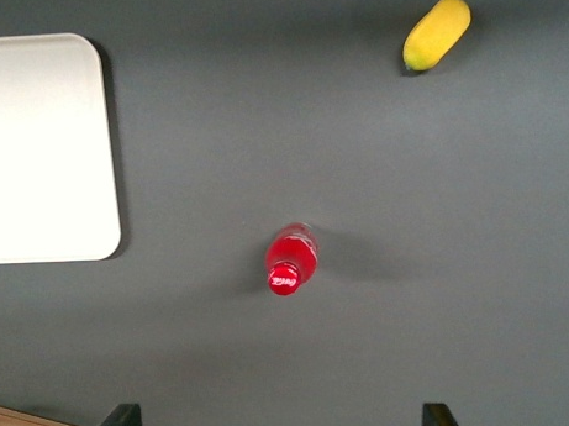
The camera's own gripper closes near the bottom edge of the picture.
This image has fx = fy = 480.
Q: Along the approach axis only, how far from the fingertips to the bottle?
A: 28.7 centimetres
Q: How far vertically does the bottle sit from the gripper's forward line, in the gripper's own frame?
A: Up by 0.9 centimetres
